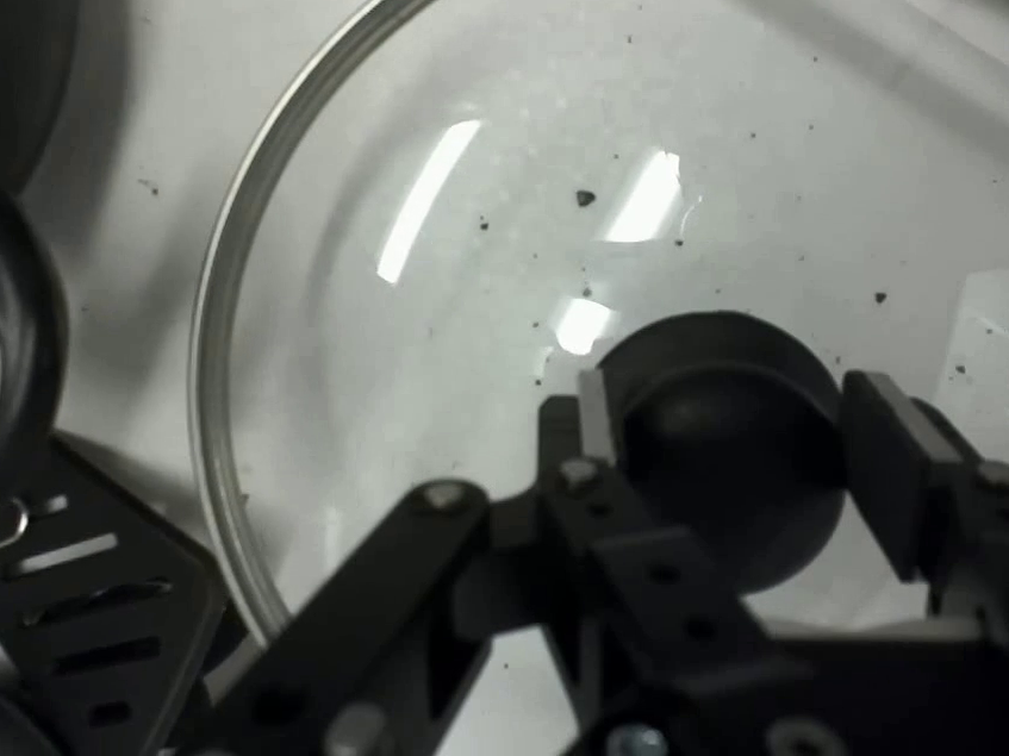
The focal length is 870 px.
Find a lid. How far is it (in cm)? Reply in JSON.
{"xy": [757, 257], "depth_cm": 27.5}
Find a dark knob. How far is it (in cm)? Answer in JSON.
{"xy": [739, 525], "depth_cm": 16.8}
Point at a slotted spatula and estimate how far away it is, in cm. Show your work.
Location: (89, 629)
Endpoints: (3, 551), (188, 692)
Apparent size = √((188 − 3)² + (692 − 551)²) = 233 px
Real size ≈ 7.5 cm
Depth = focal length × real size / apparent size = 870 × 7.5 / 233 = 28.0 cm
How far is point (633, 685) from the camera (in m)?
0.092
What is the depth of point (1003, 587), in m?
0.095
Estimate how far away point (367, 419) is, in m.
0.288
